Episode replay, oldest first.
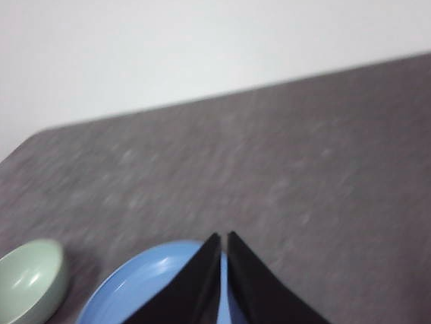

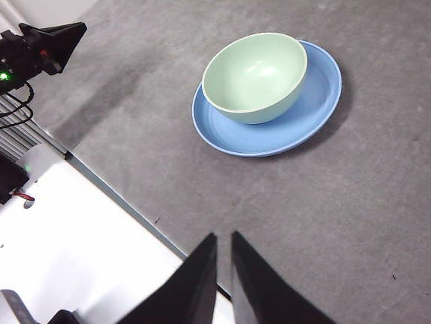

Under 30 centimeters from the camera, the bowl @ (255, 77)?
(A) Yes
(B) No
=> (B) No
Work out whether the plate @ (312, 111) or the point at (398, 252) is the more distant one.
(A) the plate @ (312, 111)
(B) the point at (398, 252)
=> (A) the plate @ (312, 111)
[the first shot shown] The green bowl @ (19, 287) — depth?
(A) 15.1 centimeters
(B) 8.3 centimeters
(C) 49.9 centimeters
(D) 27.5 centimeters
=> (C) 49.9 centimeters
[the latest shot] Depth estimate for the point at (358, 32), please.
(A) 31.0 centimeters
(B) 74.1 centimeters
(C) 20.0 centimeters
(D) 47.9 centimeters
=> (D) 47.9 centimeters
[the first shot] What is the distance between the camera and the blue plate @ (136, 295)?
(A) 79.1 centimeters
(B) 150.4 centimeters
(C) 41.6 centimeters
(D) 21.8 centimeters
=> (C) 41.6 centimeters
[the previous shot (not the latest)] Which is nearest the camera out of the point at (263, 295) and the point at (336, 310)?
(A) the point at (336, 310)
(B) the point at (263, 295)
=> (B) the point at (263, 295)
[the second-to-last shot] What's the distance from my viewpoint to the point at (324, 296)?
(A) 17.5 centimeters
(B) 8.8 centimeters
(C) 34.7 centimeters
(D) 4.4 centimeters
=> (C) 34.7 centimeters
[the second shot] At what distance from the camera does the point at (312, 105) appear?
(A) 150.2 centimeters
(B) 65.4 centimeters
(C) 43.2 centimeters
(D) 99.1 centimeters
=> (C) 43.2 centimeters
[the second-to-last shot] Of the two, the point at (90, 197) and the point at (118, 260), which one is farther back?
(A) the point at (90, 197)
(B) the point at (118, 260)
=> (A) the point at (90, 197)
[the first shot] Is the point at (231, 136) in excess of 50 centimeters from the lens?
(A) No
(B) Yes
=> (B) Yes
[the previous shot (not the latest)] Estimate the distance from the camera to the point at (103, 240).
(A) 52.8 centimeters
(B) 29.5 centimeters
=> (A) 52.8 centimeters
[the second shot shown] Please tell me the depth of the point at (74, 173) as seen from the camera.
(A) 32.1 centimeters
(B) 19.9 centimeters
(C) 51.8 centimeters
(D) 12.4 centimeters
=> (C) 51.8 centimeters
